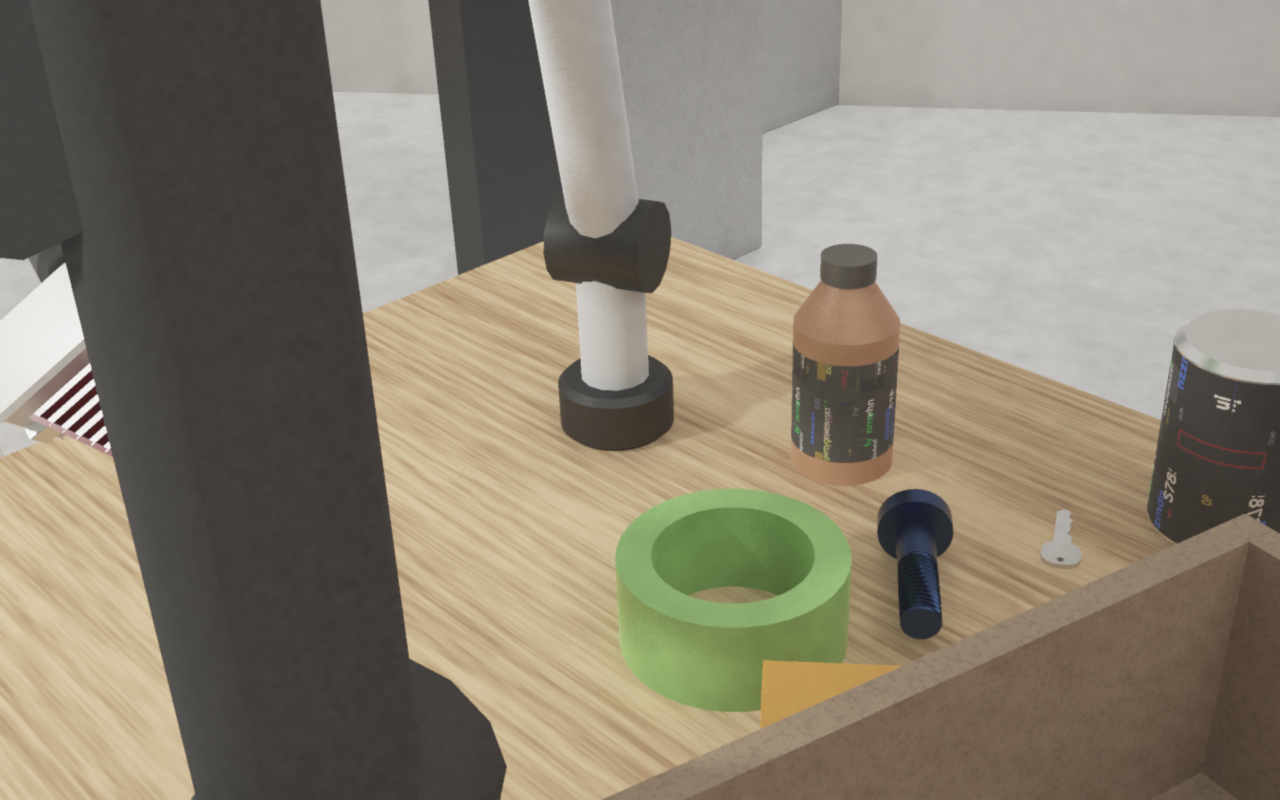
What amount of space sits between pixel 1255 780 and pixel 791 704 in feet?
0.62

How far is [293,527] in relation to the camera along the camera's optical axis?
331mm

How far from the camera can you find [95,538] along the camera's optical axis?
0.79m

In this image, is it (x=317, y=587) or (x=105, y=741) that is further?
(x=105, y=741)

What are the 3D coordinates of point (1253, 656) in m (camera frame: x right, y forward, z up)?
(0.237, 0.560, -0.099)

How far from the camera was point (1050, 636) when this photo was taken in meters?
0.51

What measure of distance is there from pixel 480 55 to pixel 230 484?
1.52m

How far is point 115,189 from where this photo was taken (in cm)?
28.7

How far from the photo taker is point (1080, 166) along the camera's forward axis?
9.494 ft

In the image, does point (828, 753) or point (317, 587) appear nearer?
point (317, 587)

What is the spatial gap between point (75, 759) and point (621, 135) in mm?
398

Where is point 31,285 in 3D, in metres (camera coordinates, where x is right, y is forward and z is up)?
(-1.082, 2.580, 0.204)

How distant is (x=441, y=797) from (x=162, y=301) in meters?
0.18

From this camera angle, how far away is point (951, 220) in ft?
8.80

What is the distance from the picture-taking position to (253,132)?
0.29m

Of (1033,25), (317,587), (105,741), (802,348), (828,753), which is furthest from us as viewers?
(1033,25)

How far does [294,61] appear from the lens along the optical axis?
29.1 centimetres

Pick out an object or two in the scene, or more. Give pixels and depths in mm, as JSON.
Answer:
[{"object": "key", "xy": [1061, 545], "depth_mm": 745}, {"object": "bolt", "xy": [916, 550], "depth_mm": 703}]
